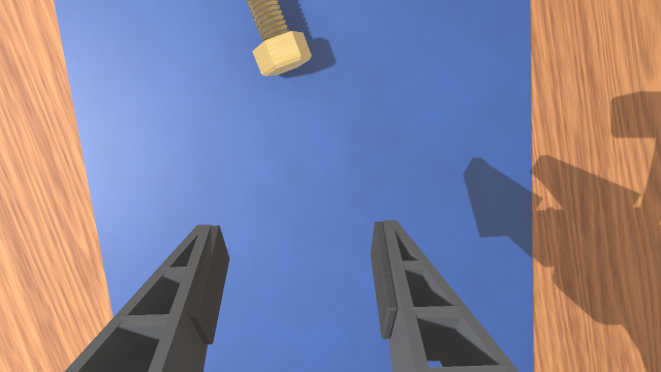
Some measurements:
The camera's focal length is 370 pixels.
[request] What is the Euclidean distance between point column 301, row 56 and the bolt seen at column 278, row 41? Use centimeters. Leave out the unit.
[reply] 1.6
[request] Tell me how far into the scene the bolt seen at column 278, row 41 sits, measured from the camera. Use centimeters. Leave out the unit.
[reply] 23.3
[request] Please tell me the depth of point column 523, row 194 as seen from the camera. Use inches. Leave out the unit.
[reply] 12.1
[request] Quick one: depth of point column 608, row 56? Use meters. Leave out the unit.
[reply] 0.305
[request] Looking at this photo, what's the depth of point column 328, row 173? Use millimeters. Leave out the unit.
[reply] 281
